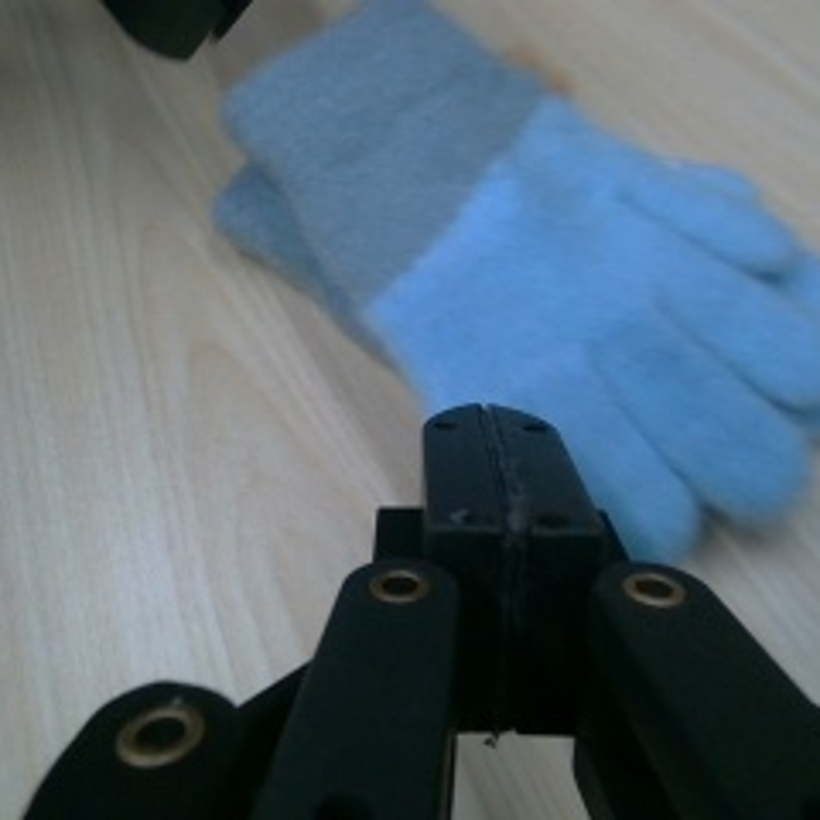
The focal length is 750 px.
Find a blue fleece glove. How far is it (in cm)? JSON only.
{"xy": [579, 285], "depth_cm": 14.0}
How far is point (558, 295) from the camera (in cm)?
14.0
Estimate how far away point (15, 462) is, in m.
0.159
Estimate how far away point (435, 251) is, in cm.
14.2
